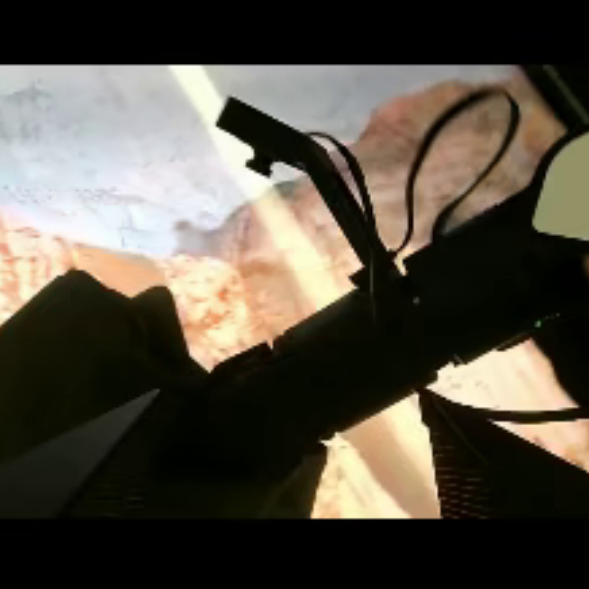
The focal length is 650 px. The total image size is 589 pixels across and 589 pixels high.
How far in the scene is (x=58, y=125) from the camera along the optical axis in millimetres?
432

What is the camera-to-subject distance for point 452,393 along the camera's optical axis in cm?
49.6

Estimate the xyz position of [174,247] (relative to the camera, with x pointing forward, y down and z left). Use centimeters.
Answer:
(43.5, -3.2, 8.1)

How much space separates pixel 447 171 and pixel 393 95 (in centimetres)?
9.0

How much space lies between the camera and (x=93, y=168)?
1.415ft

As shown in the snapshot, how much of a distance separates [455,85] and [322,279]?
32.4cm

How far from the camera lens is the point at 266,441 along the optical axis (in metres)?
0.228

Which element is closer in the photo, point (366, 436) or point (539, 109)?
point (366, 436)

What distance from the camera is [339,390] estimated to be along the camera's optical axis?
0.748 feet

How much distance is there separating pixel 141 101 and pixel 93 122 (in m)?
0.045

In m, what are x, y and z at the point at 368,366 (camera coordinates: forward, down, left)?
(0.227, 0.025, -0.026)

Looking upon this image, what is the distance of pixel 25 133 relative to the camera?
418mm

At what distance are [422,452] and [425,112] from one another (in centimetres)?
34.5

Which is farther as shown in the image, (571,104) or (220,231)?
(571,104)

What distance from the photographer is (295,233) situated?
490 mm

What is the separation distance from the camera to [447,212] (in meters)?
0.587

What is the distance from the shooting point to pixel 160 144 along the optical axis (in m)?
0.467

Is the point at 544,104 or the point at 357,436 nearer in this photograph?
the point at 357,436

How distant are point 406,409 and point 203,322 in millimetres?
158

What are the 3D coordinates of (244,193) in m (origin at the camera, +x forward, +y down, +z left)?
(0.485, -0.076, 0.037)

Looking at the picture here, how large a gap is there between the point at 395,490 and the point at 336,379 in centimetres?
23.0
